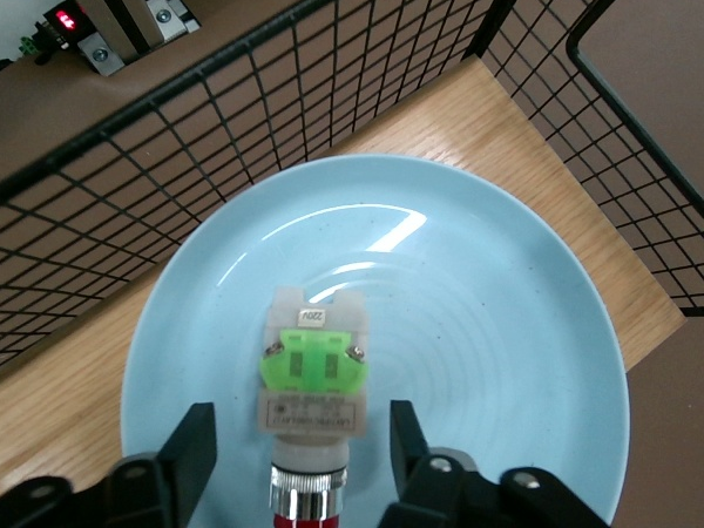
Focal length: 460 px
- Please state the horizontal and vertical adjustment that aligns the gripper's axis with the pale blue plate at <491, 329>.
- Move the gripper 7.9 cm to the right and 2.6 cm up.
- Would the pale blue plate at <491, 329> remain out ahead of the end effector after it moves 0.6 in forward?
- yes
